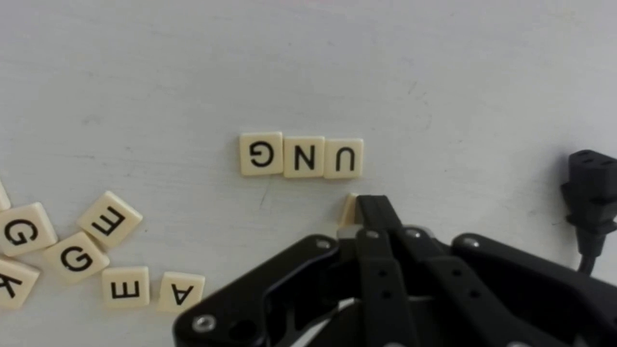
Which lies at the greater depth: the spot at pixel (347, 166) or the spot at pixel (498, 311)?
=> spot at pixel (347, 166)
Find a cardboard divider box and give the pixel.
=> not in view
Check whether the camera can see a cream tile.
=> yes
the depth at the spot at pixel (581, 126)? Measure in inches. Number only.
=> 7.6
